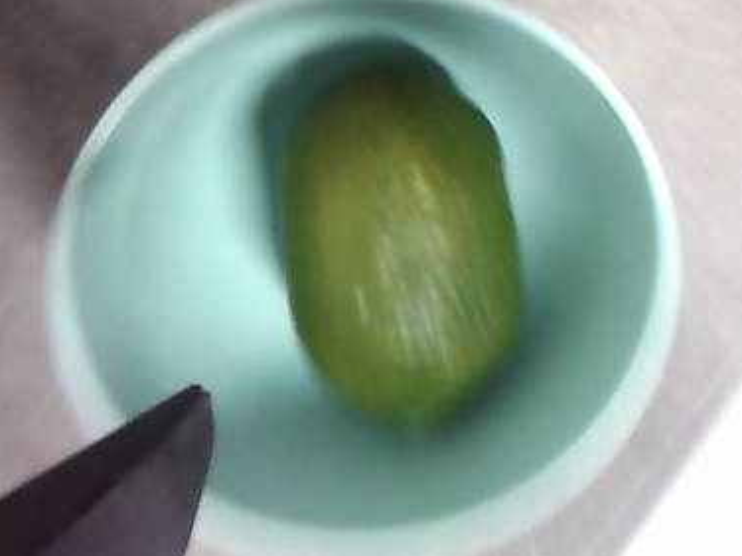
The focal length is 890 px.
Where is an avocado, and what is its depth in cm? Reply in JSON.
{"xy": [401, 237], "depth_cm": 18.0}
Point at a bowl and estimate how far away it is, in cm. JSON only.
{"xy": [164, 263], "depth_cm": 20.1}
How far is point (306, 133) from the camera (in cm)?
18.7
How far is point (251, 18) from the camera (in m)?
0.173
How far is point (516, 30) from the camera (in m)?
0.174
